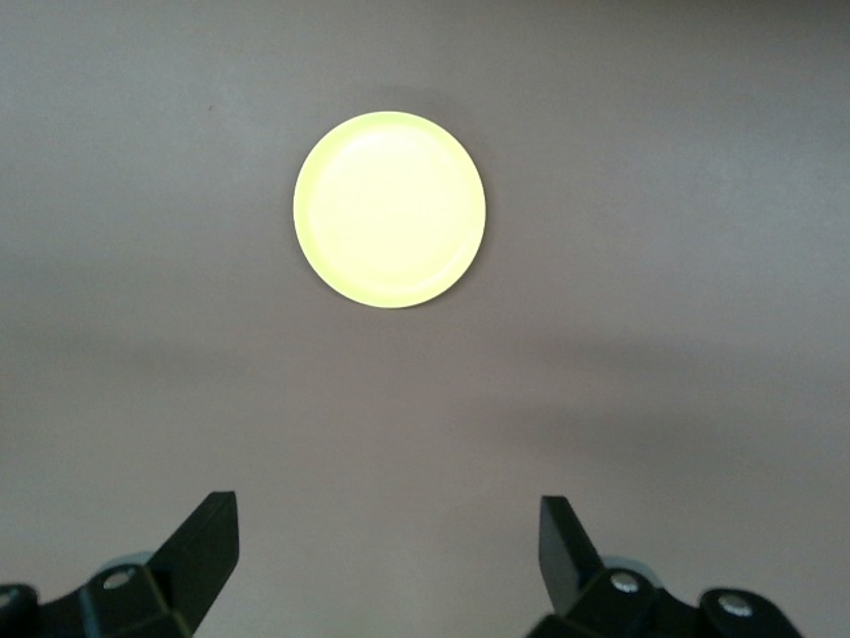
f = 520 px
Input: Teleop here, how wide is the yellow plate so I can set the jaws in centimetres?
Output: Around 18.8 centimeters
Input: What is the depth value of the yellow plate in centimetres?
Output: Around 51.0 centimeters
